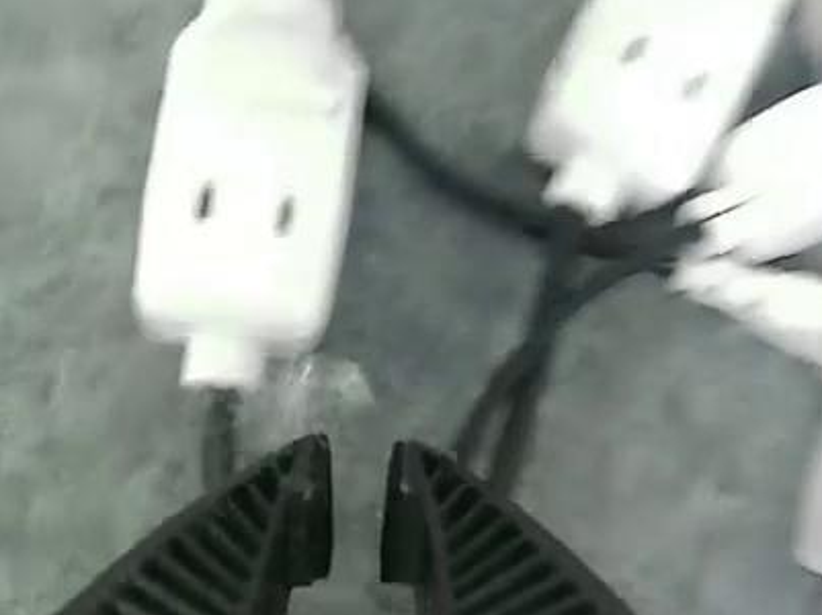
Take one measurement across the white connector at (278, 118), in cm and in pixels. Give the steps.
Physical span ~ 3.1 cm
Endpoints: (163, 103), (360, 129)
Apparent span = sqrt((360 - 163)**2 + (129 - 103)**2) = 199 px
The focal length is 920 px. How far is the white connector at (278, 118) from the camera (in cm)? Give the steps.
Depth = focal length * physical span / apparent span = 920 * 3.1 / 199 = 14.3 cm
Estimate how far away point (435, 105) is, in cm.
17.1
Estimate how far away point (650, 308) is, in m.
0.172
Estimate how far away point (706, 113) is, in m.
0.158
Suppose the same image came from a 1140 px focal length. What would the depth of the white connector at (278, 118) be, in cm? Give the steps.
Depth = focal length * physical span / apparent span = 1140 * 3.1 / 199 = 17.8 cm
